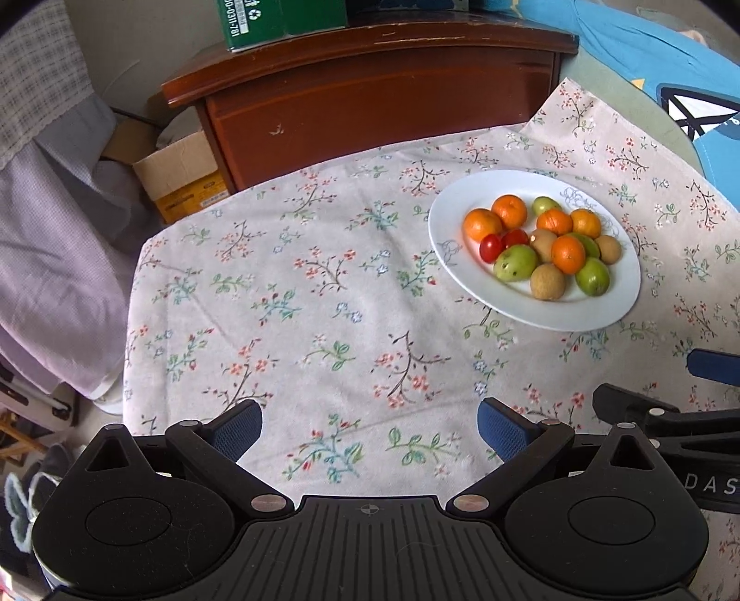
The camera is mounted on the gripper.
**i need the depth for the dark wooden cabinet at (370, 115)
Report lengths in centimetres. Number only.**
33.7

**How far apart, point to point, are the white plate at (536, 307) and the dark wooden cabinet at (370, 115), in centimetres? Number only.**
27.0

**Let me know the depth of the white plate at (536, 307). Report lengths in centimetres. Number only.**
23.7

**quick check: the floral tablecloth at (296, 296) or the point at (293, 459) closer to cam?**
point at (293, 459)

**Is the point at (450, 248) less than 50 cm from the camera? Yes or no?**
yes

